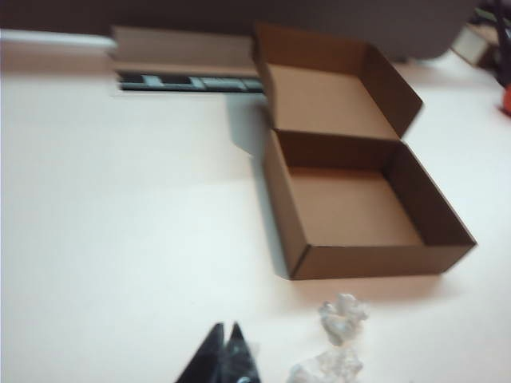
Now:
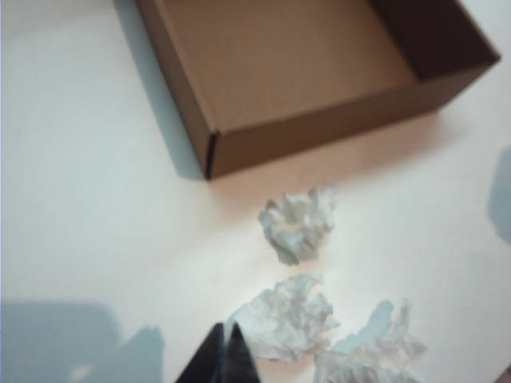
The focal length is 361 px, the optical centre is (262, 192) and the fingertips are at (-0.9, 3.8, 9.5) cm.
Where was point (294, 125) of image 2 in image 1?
[350, 253]
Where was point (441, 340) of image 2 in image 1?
out of view
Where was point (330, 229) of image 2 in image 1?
[366, 317]
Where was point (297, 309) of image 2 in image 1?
[339, 364]
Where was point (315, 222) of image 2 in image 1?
[357, 310]
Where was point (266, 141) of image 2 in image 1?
[332, 260]
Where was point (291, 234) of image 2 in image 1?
[339, 322]
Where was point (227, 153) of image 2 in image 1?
[312, 260]
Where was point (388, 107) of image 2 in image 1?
[405, 258]
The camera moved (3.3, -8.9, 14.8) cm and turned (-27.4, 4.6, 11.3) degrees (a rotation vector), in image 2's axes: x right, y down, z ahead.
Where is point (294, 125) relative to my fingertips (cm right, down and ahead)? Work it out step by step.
Same point in image 1: (350, 253)
Lens distortion: small
Corrected for the turn = (350, 253) rotated by (27.4, -4.6, -11.3) degrees = (316, 61)
Parallax in y = 61 - 125 = -64 px
Pixels from centre = 61 - 192 = -131 px
Depth = (focal length * move down - pixels from centre * move ahead) / parallax = (361 * (-8.9) - (-131) * 14.8) / (-64) = (-3212.9 - (-1938.8)) / (-64) = -1274.1 / (-64) = 19.9 cm
Right of the camera = (x - centre x) * depth / focal length = (294 - 262) * 19.9 / 361 = 1.8 cm
Down from the camera = (y - centre y) * depth / focal length = (125 - 192) * 19.9 / 361 = -3.7 cm
Offset = (right, down, depth) - fingertips = (1.8, -3.7, 19.9) - (-0.9, 3.8, 9.5) = (2.7, -7.5, 10.4) cm
Would the fingertips close on that exact spot? no
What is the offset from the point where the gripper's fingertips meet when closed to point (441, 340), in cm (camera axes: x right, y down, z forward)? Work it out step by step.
Same point in image 1: out of view, so can't triangulate
Estimated depth ≈ 22.8 cm
Right of the camera = (x - centre x) * depth / focal length = (441 - 262) * 22.8 / 361 = 11.3 cm
Down from the camera = (y - centre y) * depth / focal length = (340 - 192) * 22.8 / 361 = 9.3 cm
Offset = (right, down, depth) - fingertips = (11.3, 9.3, 22.8) - (-0.9, 3.8, 9.5) = (12.2, 5.5, 13.3) cm
Would the fingertips close on that exact spot? no
